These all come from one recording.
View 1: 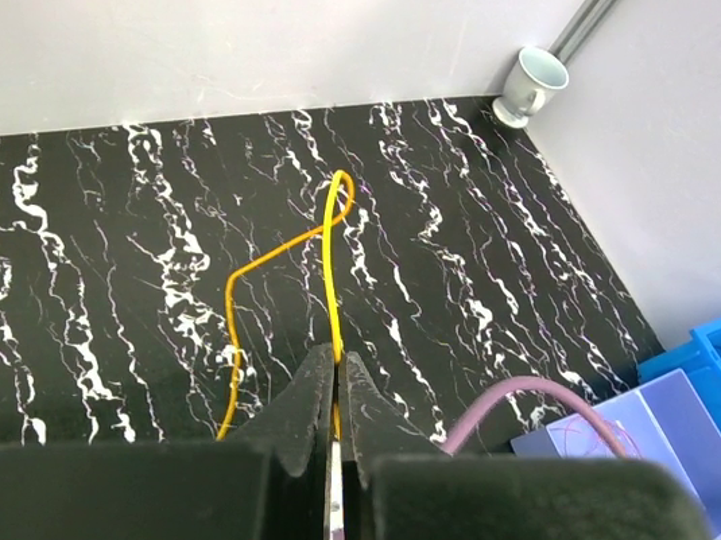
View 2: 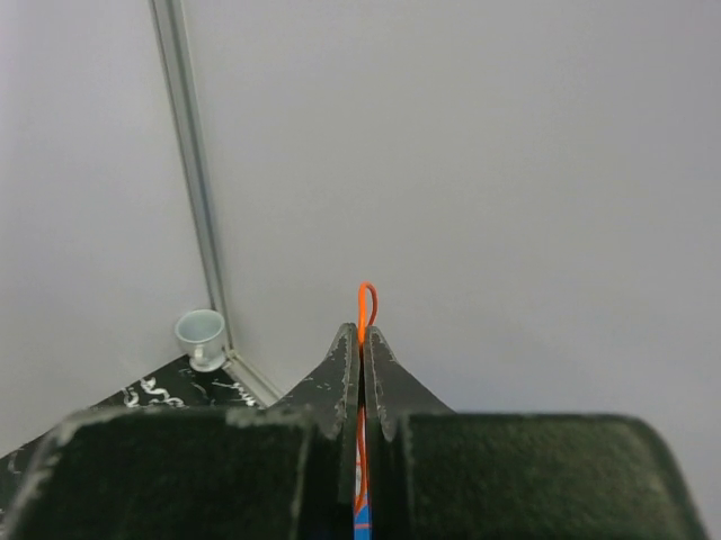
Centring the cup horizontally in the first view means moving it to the left.
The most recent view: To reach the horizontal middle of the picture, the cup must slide right.
